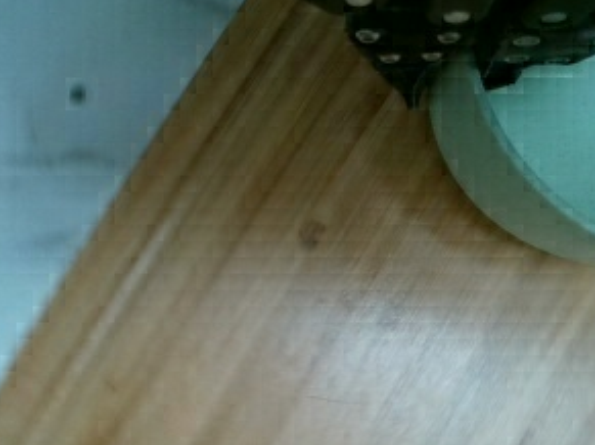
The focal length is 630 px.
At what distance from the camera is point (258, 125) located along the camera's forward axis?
0.216 meters

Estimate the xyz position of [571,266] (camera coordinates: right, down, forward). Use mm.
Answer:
(90, 14, 207)

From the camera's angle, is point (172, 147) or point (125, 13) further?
point (125, 13)

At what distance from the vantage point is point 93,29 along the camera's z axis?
0.240m

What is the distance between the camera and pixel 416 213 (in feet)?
0.693

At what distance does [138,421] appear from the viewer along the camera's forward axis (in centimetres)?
20.9

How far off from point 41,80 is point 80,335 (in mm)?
98

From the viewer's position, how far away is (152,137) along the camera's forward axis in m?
0.234

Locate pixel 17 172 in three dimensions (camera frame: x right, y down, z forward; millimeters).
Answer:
(-103, -19, 236)

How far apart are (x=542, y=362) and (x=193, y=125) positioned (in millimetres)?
140

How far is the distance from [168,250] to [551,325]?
12.9 cm

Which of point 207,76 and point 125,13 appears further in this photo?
point 125,13

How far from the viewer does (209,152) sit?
216 millimetres

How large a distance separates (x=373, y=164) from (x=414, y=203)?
0.75 inches

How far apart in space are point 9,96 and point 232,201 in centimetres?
9.8

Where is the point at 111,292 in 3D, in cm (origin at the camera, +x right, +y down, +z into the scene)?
(-6.2, 2.4, 21.3)

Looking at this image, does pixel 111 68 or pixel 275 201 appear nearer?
pixel 275 201

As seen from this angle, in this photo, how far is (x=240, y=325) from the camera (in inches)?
8.27

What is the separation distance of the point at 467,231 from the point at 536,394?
0.057m

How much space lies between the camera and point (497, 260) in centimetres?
20.8

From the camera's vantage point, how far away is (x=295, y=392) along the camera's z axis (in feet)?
0.680
